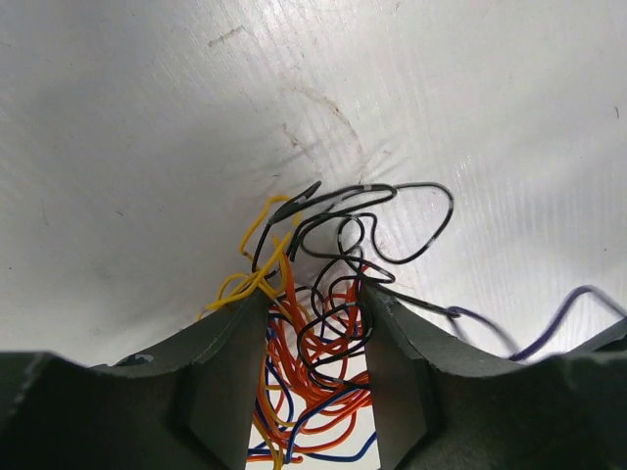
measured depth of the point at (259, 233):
13 cm
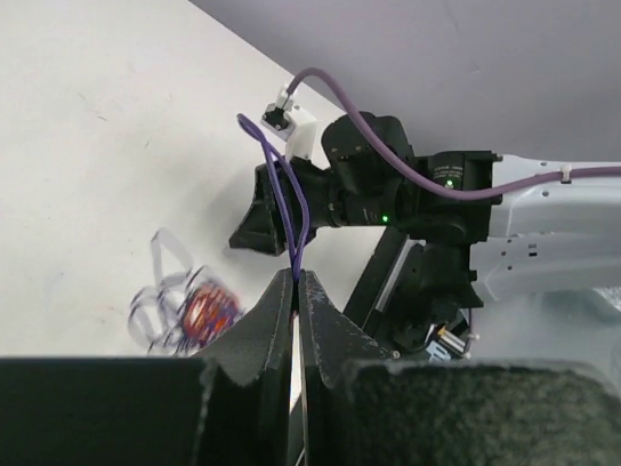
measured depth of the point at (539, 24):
59 cm
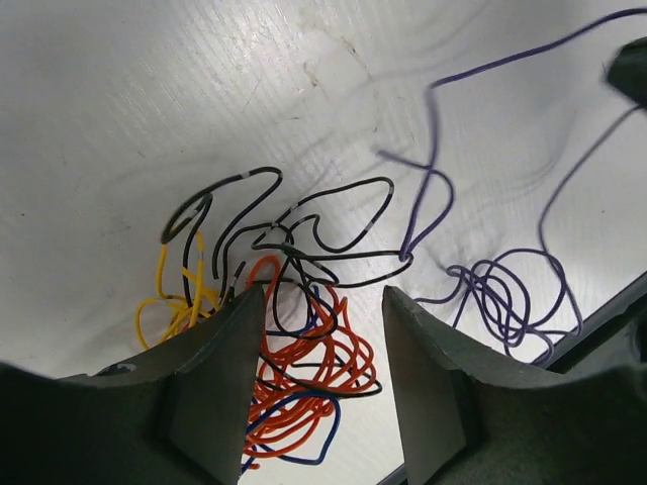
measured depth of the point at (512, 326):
24 cm
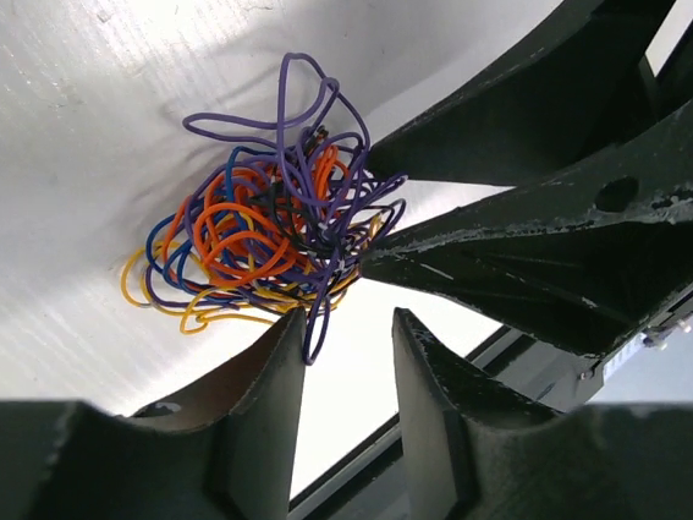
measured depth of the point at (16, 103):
13 cm
